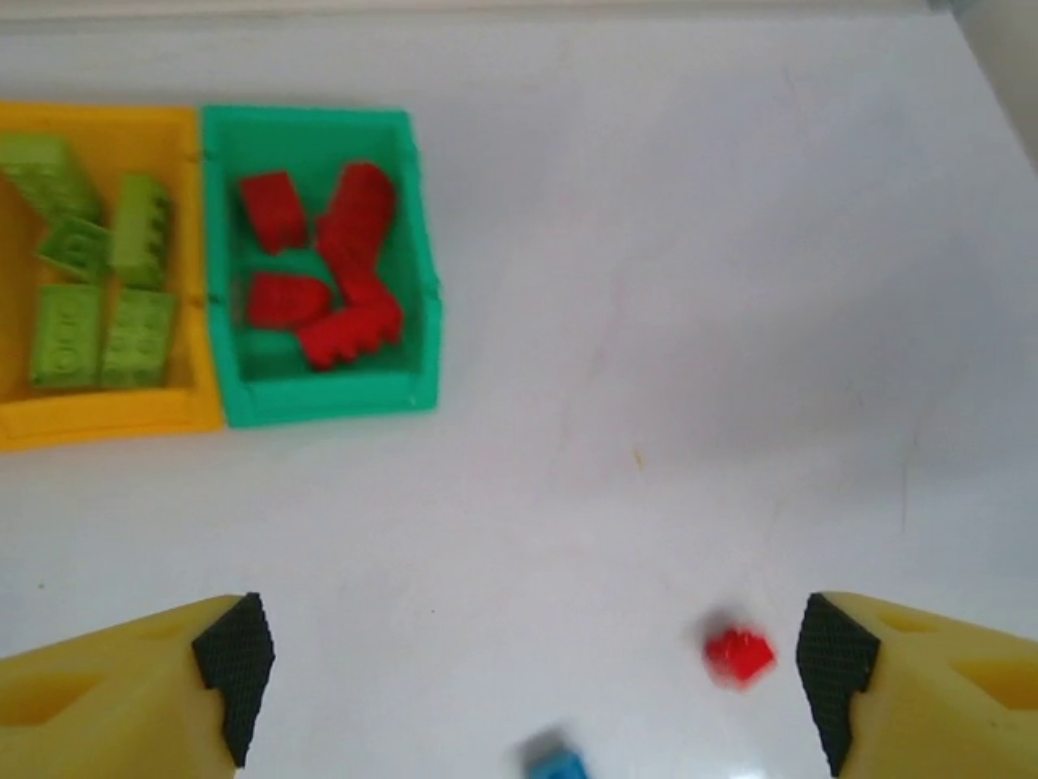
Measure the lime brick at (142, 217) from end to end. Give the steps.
True span ≈ 6.9 cm
Endpoints: (134, 287), (148, 176)
Span in the image = √((148 − 134)² + (287 − 176)²) = 112 px
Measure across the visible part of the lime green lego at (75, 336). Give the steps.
True span ≈ 3.5 cm
Endpoints: (36, 333), (99, 339)
Span in the image = √((99 − 36)² + (339 − 333)²) = 63 px
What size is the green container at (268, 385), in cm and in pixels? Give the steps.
True span ≈ 18.4 cm
Endpoints: (318, 109), (327, 418)
Span in the image = √((327 − 318)² + (418 − 109)²) = 309 px
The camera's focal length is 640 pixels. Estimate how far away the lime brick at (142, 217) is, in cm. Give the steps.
Distance from the camera = focal length × true span / span in the image = 640 × 6.9 / 112 = 39.4 cm
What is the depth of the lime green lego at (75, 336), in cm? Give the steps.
Distance from the camera = focal length × true span / span in the image = 640 × 3.5 / 63 = 35.6 cm
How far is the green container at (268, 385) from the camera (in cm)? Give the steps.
Distance from the camera = focal length × true span / span in the image = 640 × 18.4 / 309 = 38.1 cm
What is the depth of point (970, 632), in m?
0.075
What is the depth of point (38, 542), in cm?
34.8
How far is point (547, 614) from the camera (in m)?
0.396
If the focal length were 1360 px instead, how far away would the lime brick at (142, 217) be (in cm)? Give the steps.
Distance from the camera = focal length × true span / span in the image = 1360 × 6.9 / 112 = 83.8 cm
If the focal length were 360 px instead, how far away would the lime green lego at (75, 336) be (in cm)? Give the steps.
Distance from the camera = focal length × true span / span in the image = 360 × 3.5 / 63 = 20.0 cm
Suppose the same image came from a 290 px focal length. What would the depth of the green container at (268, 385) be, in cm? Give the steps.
Distance from the camera = focal length × true span / span in the image = 290 × 18.4 / 309 = 17.3 cm
